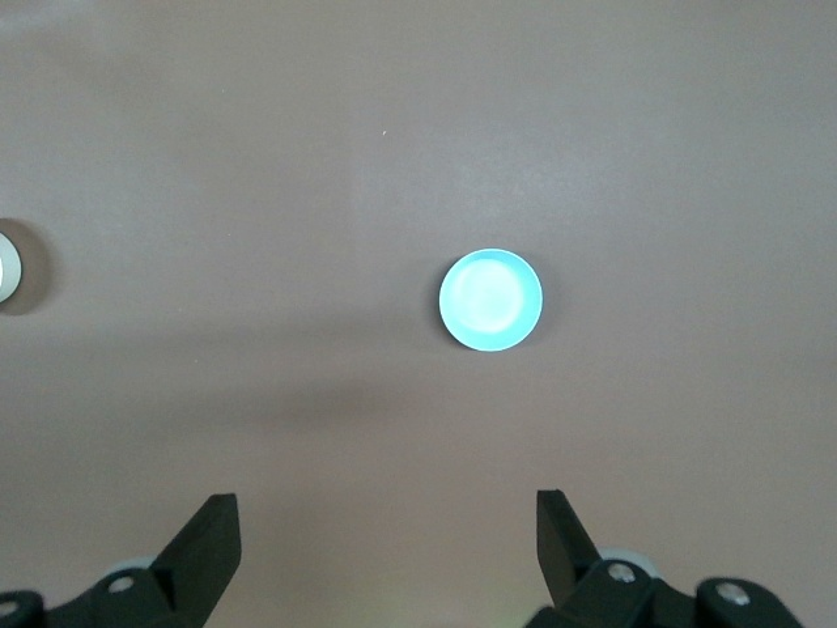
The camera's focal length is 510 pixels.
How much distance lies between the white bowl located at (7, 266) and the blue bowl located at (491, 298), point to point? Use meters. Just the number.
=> 0.586
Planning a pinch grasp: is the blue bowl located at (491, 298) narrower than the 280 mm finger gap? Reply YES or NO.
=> YES
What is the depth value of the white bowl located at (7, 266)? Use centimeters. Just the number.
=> 60.3
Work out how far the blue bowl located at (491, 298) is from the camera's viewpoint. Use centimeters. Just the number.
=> 62.8
